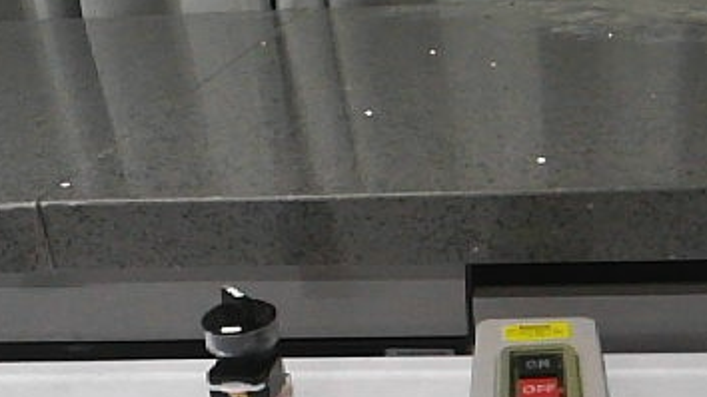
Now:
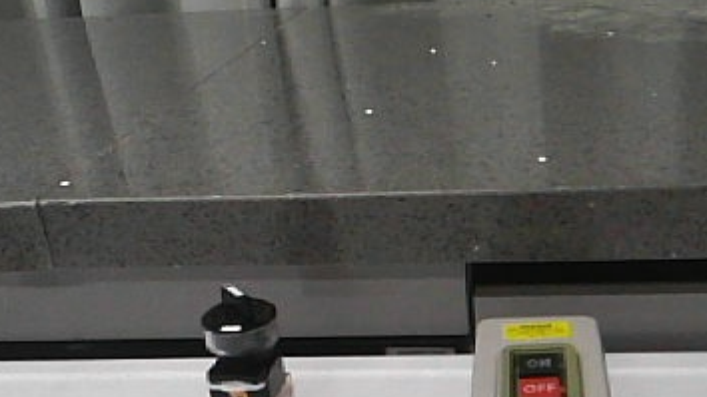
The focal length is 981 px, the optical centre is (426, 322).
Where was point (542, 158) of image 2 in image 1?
[541, 159]
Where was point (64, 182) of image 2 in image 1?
[65, 183]
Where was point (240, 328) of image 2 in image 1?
[240, 329]
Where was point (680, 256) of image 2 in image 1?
[678, 257]
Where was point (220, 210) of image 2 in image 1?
[220, 211]
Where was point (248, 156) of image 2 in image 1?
[248, 158]
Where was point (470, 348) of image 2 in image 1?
[469, 349]
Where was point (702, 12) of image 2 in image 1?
[701, 14]
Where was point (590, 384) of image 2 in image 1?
[588, 384]
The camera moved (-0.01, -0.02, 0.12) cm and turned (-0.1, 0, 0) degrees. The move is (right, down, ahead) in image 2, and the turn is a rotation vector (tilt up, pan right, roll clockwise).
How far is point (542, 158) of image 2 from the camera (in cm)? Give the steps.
Same point in image 1: (541, 159)
Lens distortion: small
Without the rotation = (541, 159) rotated by (0.1, 0, 0) degrees = (541, 157)
Shift in x = 541 - 542 = -1 px, too small to triangulate
Depth: about 53.1 cm
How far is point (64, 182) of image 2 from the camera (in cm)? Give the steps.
Same point in image 1: (65, 183)
Lens distortion: small
Without the rotation = (65, 183) rotated by (0.1, 0, 0) degrees = (65, 181)
Shift in x = 65 - 64 = 1 px, too small to triangulate
Depth: about 54.3 cm
